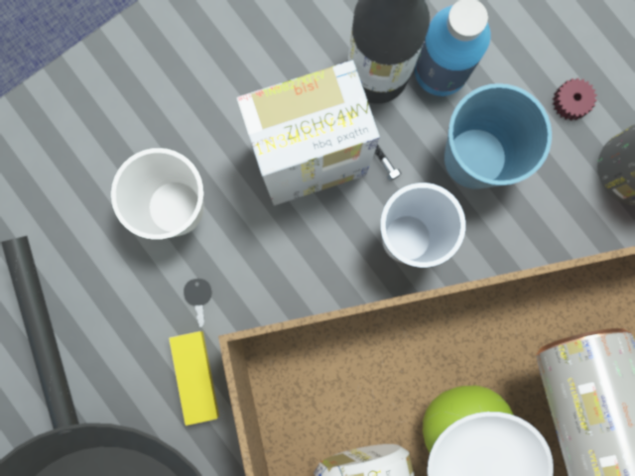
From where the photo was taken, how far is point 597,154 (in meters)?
0.739

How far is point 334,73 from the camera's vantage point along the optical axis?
0.583m

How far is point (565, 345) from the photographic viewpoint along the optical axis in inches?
22.90

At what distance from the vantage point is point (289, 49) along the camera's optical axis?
0.748m

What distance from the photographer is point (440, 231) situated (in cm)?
68.8

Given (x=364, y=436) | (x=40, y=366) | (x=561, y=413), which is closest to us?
(x=561, y=413)

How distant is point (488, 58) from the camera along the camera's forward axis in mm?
748

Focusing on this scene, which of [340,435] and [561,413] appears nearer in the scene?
[561,413]

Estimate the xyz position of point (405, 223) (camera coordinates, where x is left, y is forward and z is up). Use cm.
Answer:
(-8.2, 72.8, 1.3)

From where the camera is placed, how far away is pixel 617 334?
1.898ft

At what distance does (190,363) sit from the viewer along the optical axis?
702 millimetres

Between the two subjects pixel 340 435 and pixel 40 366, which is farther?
pixel 340 435

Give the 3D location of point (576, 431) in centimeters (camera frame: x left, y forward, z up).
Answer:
(-18.9, 56.8, -14.1)

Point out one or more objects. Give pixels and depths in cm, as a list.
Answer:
- gear (574, 99): 74.3 cm
- bolt (387, 164): 72.7 cm

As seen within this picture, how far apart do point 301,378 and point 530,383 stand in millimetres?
210

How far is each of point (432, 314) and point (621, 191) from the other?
0.204 metres

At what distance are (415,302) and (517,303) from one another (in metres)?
0.095

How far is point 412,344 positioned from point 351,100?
0.822ft
